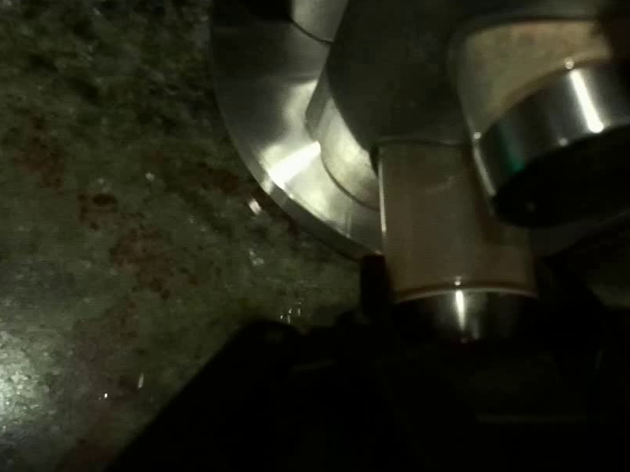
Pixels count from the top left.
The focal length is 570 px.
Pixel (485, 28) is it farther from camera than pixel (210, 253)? No
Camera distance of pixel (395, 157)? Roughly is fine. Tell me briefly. Looks like 16 centimetres.
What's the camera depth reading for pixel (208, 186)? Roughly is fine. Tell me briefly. Maybe 23 centimetres.
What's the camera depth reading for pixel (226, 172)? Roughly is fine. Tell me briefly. Around 24 centimetres.
